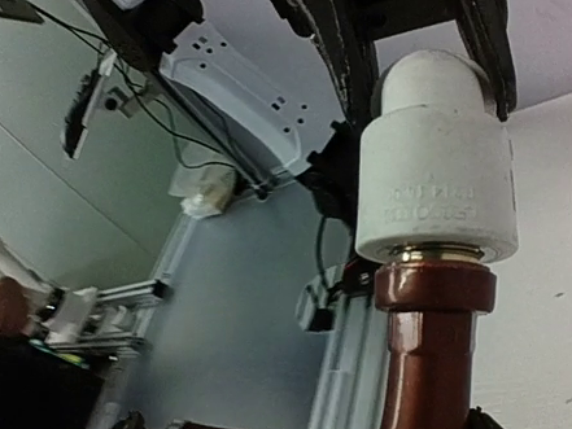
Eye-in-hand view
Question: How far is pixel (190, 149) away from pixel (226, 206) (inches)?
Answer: 5.4 inches

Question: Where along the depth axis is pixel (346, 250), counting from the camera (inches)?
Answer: 23.1 inches

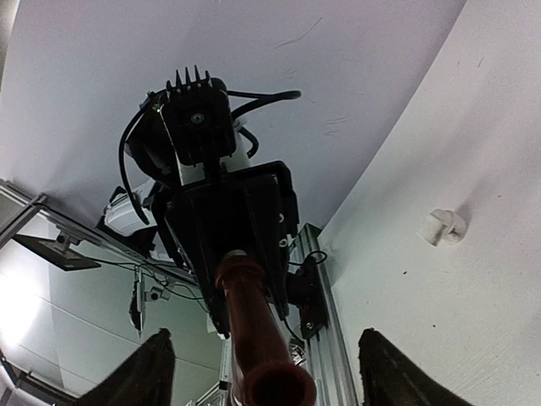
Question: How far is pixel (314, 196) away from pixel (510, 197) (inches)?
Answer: 18.1 inches

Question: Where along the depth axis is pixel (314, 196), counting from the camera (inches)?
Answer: 27.1 inches

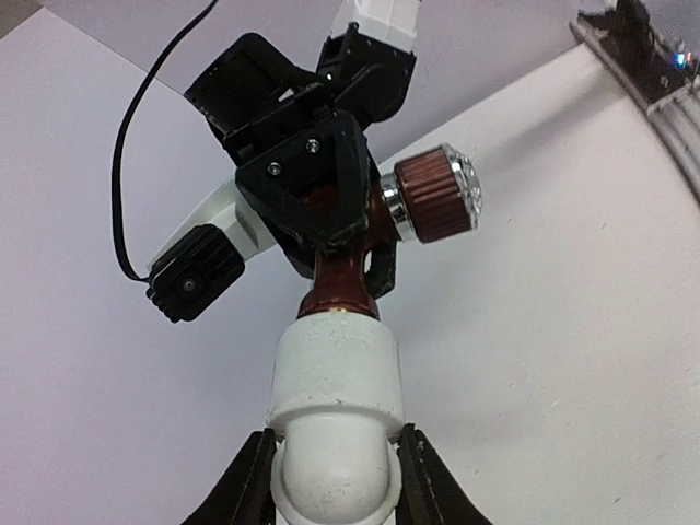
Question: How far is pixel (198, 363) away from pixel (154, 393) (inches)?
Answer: 3.9 inches

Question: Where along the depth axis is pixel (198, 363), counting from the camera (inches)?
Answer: 24.3 inches

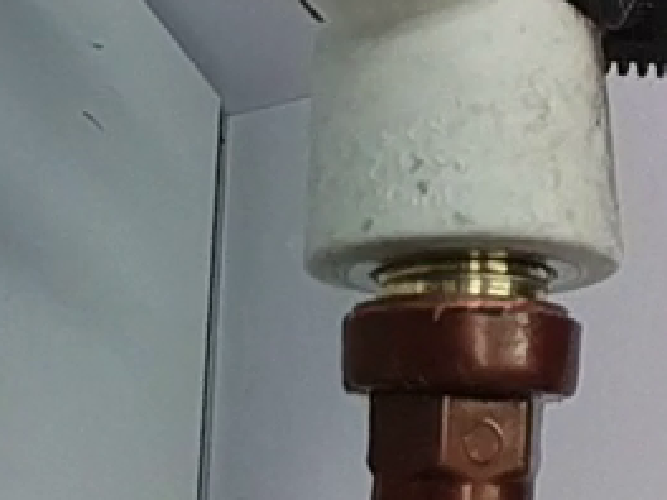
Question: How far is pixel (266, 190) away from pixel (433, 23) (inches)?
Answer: 28.3 inches

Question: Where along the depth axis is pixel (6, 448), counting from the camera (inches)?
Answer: 17.2 inches

